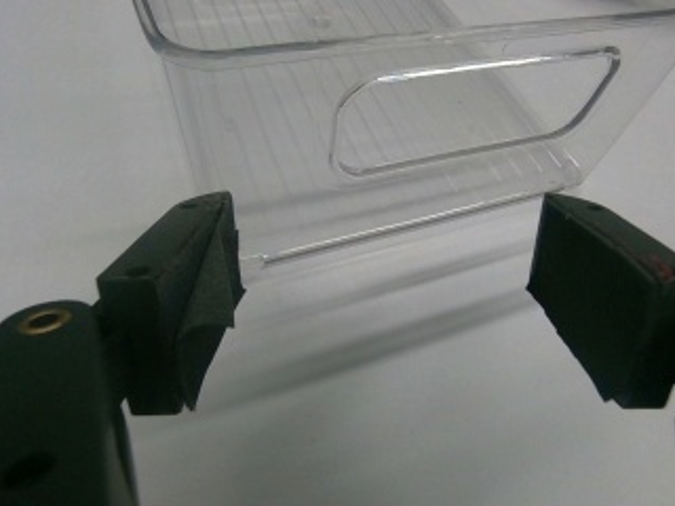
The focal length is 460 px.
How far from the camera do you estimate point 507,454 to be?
12.6cm

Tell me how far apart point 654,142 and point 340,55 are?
19.0cm

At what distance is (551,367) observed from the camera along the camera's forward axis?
141 millimetres

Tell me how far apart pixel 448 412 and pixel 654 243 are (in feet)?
0.24

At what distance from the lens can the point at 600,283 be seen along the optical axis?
0.08 metres

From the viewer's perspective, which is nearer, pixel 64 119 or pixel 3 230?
pixel 3 230

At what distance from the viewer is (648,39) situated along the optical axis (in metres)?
0.12

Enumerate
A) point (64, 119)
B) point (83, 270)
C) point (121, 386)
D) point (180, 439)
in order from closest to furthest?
point (121, 386)
point (180, 439)
point (83, 270)
point (64, 119)

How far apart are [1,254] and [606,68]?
197mm

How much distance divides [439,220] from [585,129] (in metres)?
0.06

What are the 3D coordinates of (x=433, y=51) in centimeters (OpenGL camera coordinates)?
(2.2, 4.5, -10.1)

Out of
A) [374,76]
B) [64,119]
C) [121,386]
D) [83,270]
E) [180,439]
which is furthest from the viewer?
[64,119]

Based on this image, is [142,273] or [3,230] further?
[3,230]

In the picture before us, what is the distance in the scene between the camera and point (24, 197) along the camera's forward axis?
0.15 metres

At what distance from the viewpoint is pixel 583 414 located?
13.4cm

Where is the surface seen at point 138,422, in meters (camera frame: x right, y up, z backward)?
(-0.052, -0.044, -0.121)

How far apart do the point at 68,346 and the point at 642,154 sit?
0.758ft

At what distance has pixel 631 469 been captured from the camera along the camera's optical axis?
12.7 cm

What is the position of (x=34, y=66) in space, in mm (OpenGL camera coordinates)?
(-121, 75, -188)

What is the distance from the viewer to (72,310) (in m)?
0.07

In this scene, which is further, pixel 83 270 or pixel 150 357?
pixel 83 270

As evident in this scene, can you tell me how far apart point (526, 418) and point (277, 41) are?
188 millimetres

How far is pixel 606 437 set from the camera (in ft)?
0.43
